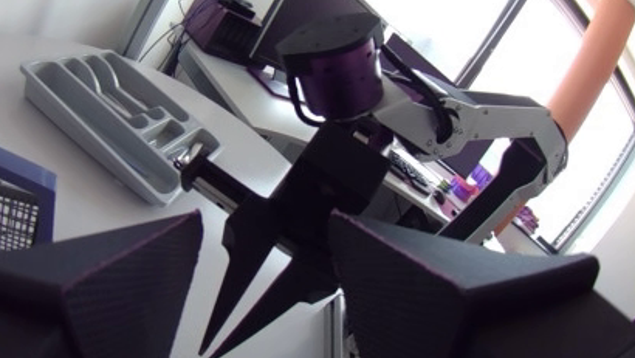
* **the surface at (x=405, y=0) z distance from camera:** 2.065 metres
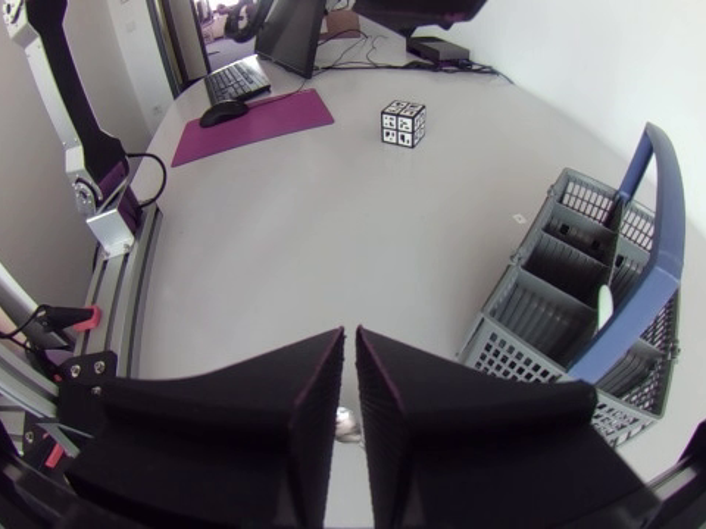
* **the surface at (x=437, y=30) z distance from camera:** 1.006 metres
